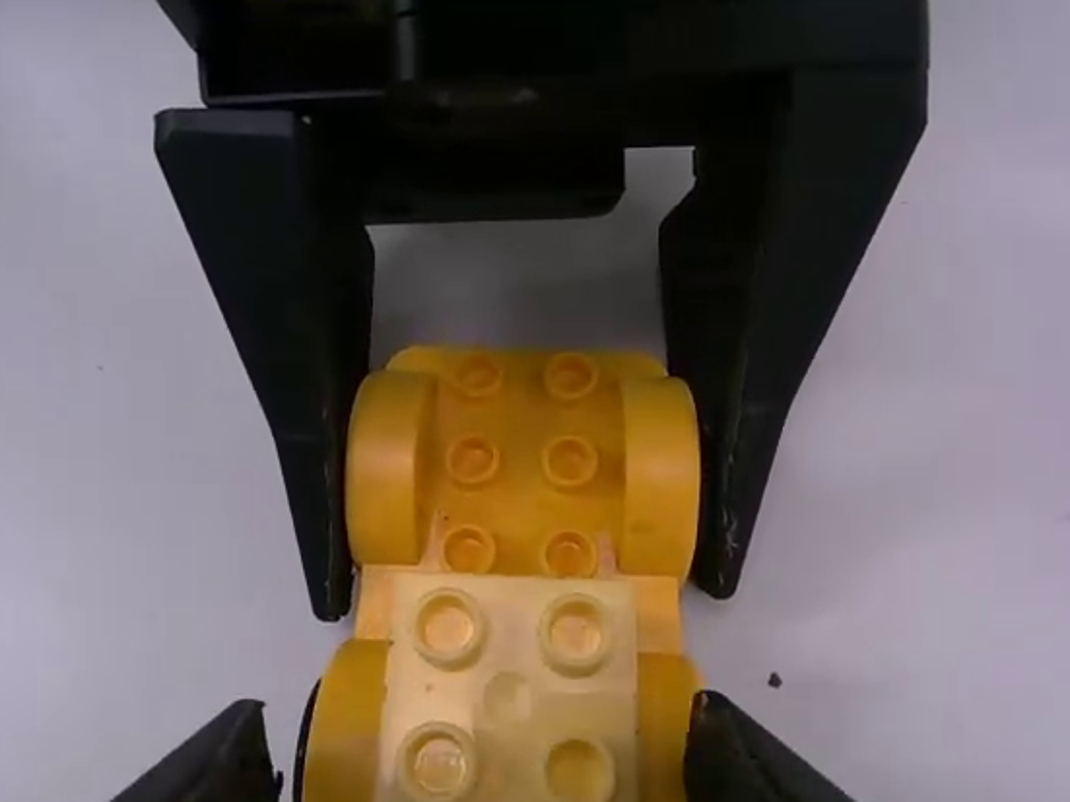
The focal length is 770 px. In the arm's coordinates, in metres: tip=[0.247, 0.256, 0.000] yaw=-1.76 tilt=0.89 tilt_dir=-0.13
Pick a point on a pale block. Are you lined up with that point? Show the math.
Pale block: at (509, 733)
Spot straight below the gripper: (484, 745)
Gap right in the image ≈ 0.004 m
Gap up in the image ≈ 0.002 m
Image right, in the arm's axes = (cos(yaw), sin(yaw)) = (cos(-1.76), sin(-1.76)) = (-0.188, -0.982)
Image up, in the arm's axes = (-sin(yaw), cos(yaw)) = (0.982, -0.188)
Move = gap right * image right + gap up * image up = 0.004 * (-0.188, -0.982) + 0.002 * (0.982, -0.188) = (0.001, -0.004) m
Target = tip + move = (0.247, 0.256) + (0.001, -0.004) = (0.248, 0.252) m
Length of the move = sqrt(0.001^2 + (-0.004)^2) = 0.004 m
Lined up (within 0.02 m)? 0.004 < 0.02, so yes
